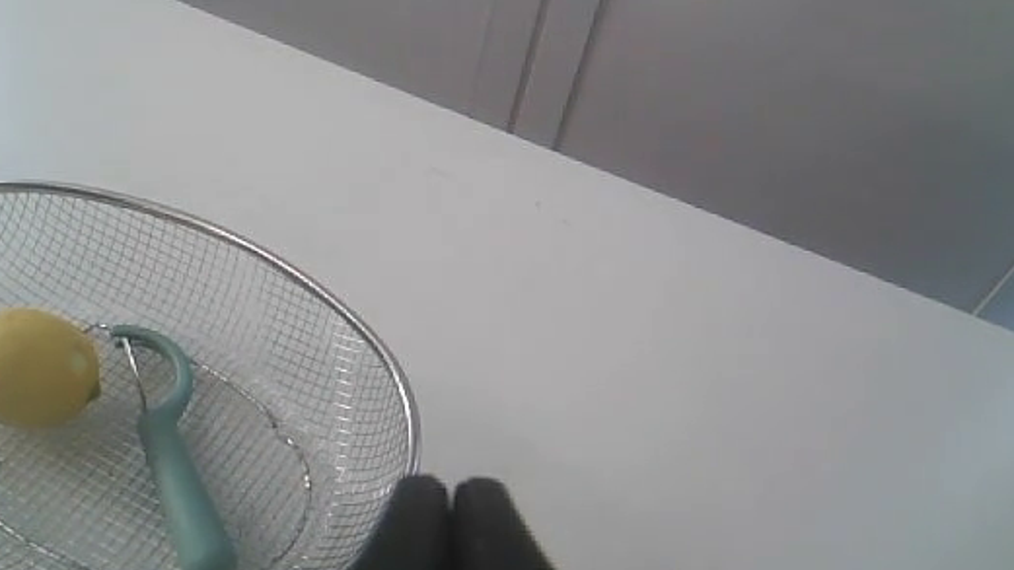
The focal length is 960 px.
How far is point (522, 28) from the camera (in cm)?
115.4
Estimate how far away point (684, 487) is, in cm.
54.1
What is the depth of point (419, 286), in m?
0.616
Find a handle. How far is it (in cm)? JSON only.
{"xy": [201, 541], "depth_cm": 43.4}
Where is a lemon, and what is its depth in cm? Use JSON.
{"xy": [24, 366], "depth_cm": 45.3}
